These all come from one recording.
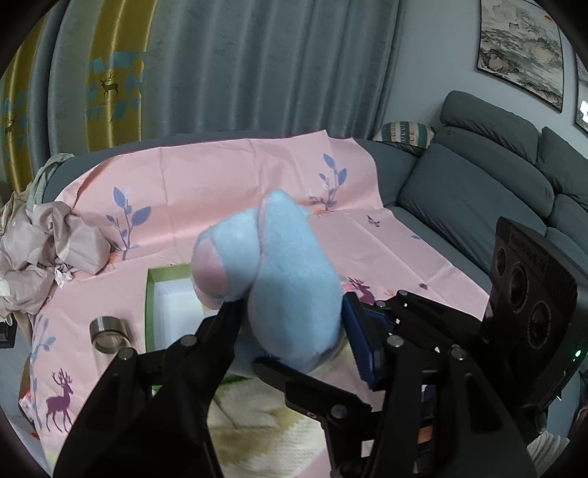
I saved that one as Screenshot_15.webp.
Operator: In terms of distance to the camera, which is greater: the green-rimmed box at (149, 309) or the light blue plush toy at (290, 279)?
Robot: the green-rimmed box
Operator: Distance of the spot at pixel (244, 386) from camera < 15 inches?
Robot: yes
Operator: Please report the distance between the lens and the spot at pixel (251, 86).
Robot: 31.9 inches
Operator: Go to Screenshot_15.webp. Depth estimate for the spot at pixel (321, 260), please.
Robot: 4.1 inches
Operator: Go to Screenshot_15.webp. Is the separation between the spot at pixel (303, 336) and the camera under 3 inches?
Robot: no
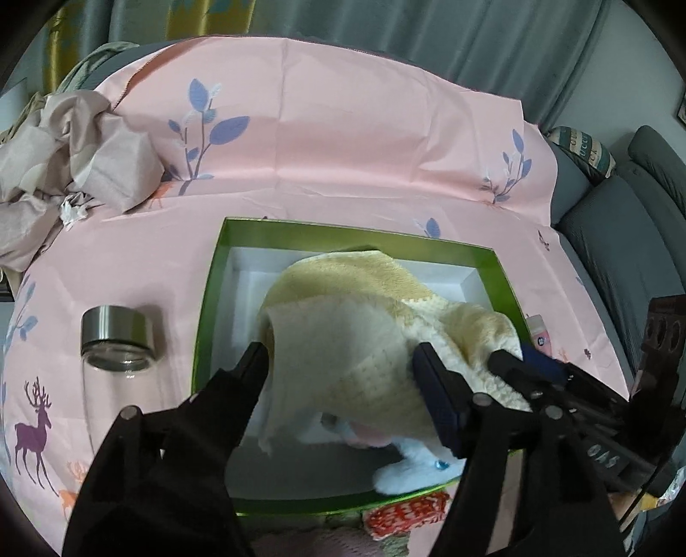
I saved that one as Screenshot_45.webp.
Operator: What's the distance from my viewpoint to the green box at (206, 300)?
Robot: 5.7 inches
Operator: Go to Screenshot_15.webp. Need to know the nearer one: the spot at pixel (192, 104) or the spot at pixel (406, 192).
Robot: the spot at pixel (192, 104)
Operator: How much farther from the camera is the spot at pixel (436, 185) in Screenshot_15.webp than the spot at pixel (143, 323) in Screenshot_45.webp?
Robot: 24.9 inches
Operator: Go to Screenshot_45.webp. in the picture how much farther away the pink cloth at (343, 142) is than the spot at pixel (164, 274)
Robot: 5.7 inches
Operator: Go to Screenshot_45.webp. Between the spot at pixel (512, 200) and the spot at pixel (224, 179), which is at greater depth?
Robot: the spot at pixel (512, 200)
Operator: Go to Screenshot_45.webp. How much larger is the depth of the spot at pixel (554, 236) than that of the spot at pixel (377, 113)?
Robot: 8.0 inches
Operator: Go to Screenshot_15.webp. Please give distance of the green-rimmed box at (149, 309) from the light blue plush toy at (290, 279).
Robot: 11.2 inches
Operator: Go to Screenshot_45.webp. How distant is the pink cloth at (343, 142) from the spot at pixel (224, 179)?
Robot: 7.3 inches
